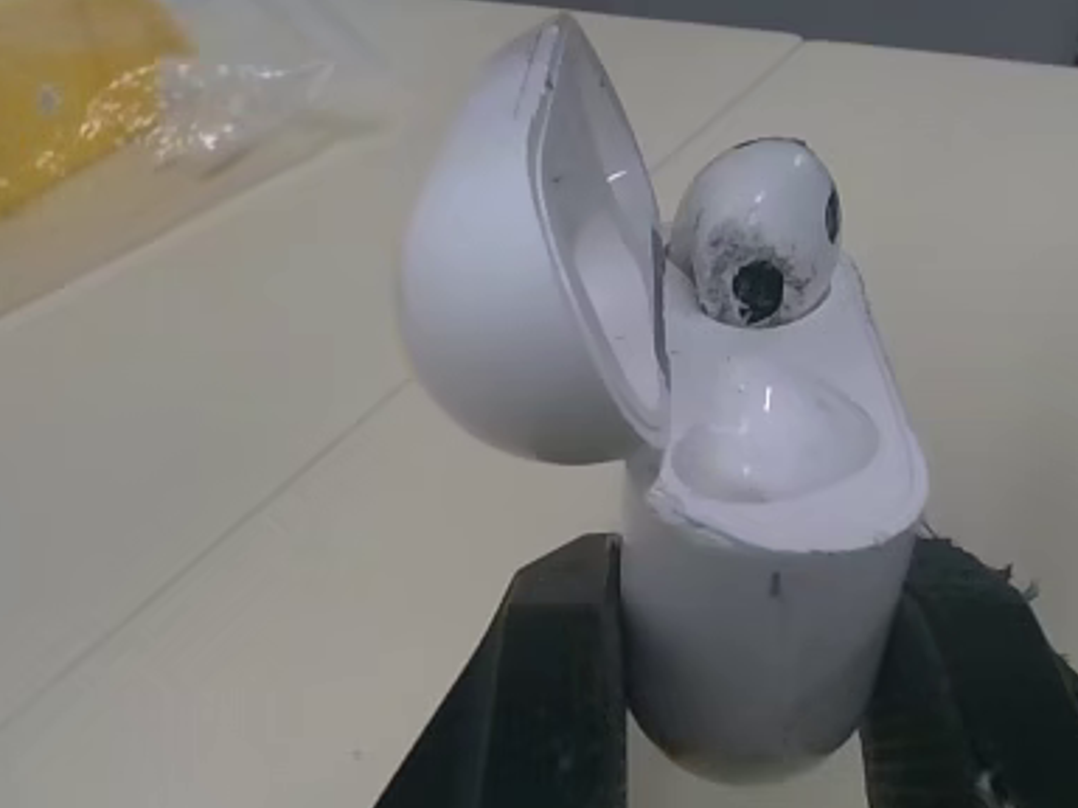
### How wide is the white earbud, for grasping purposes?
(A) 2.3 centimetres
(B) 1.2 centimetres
(B)

